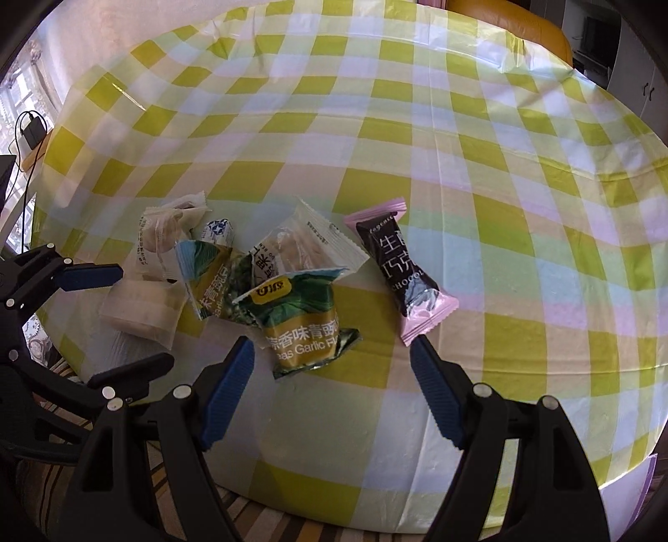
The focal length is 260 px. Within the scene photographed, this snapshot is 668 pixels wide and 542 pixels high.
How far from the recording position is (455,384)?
0.076 metres

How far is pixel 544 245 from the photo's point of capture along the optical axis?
0.166 m

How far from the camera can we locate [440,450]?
0.105 m

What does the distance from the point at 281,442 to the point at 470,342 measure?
121 mm

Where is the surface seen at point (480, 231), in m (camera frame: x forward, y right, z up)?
(0.173, 0.114, 0.033)

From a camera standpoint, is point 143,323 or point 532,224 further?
point 532,224

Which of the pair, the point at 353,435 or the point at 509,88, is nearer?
the point at 353,435

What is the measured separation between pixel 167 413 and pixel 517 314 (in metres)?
0.193

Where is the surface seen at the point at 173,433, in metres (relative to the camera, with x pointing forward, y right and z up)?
(0.051, -0.044, -0.044)

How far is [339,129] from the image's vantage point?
246 millimetres

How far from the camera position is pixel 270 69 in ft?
1.038

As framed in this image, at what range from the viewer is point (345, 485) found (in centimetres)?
9.9

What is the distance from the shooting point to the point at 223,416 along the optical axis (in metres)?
0.073

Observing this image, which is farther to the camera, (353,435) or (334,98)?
(334,98)

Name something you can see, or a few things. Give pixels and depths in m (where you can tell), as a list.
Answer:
- yellow-green checked plastic cloth (417, 124): 0.251 m
- pink-black chocolate bar (403, 274): 0.129 m
- green garlic-pea pack (302, 325): 0.115 m
- orange chair (509, 21)

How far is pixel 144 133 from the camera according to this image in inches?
10.15

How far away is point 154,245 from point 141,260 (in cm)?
1.9

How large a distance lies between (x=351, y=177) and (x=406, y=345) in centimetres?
14.1
